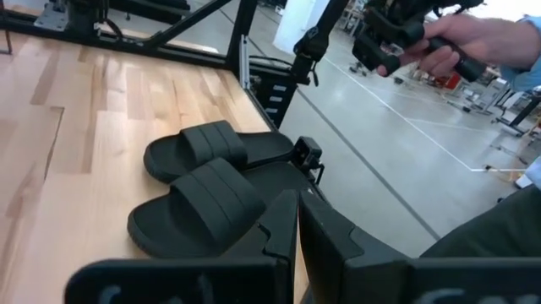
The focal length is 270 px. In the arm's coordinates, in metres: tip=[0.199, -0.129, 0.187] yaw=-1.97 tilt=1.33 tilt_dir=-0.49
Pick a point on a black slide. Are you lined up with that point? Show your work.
Black slide: at (207, 142)
Going straight down, the gripper lands: below the picture
Offset right in the picture ~ -0.053 m
Offset up in the picture ~ 0.229 m
Picture right, in the arm's axes = (cos(yaw), sin(yaw)) = (cos(-1.97), sin(-1.97)) = (-0.389, -0.921)
Picture up, in the arm's axes = (-sin(yaw), cos(yaw)) = (0.921, -0.389)
Move = offset right * picture right + offset up * picture up = -0.053 * (-0.389, -0.921) + 0.229 * (0.921, -0.389) = (0.232, -0.040) m
Target = tip + move = (0.199, -0.129) + (0.232, -0.040) = (0.431, -0.169) m
Distance to move = sqrt(0.232**2 + (-0.040)**2) = 0.235 m
Lined up (within 0.02 m)? 0.235 >= 0.02, so no
